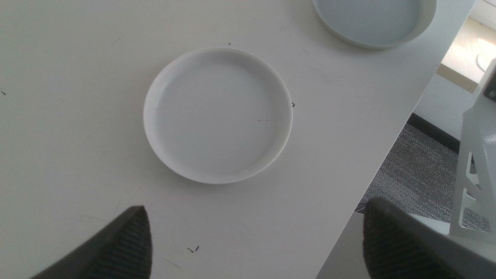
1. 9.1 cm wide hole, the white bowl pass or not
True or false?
False
